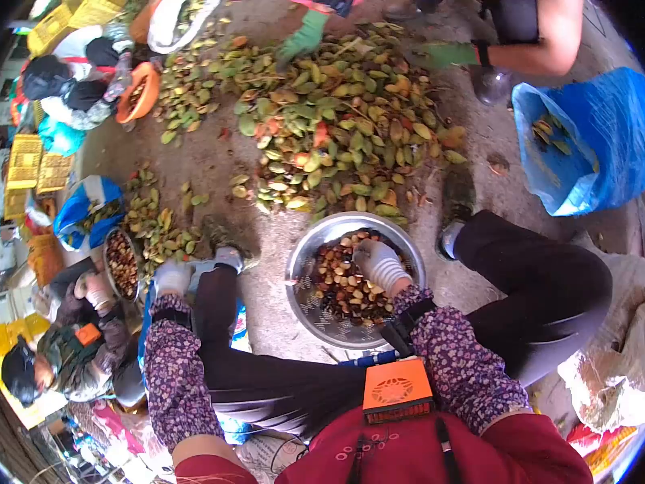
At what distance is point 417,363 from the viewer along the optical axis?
0.997 ft

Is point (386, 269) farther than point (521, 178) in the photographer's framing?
No

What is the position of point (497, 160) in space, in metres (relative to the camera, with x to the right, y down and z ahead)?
(0.491, -0.234, 0.543)

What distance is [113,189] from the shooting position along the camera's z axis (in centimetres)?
85.1

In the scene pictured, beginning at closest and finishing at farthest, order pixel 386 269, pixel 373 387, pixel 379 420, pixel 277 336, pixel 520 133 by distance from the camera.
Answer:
pixel 379 420, pixel 373 387, pixel 386 269, pixel 520 133, pixel 277 336

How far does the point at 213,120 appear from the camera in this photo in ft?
2.426

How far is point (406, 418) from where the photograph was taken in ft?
0.743

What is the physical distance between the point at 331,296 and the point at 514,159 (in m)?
0.678

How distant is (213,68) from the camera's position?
2.285 ft

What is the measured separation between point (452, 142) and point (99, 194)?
1.416m

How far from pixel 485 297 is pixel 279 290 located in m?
0.636

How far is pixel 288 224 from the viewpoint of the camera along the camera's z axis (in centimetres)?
72.2

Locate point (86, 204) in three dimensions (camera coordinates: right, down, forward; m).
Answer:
(-1.111, -0.201, 0.759)

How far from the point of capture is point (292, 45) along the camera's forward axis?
495 millimetres

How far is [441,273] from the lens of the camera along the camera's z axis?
62.8 centimetres

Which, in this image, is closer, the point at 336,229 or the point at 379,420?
the point at 379,420

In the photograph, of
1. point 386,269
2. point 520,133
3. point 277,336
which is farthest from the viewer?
point 277,336

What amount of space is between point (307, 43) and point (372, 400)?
2.490ft

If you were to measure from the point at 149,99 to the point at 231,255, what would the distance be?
824 millimetres

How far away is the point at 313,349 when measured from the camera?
2.510 feet

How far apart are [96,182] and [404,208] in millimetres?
1317

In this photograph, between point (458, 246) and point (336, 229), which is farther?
point (336, 229)

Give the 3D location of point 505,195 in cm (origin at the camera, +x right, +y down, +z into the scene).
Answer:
(51.3, -13.6, 54.9)
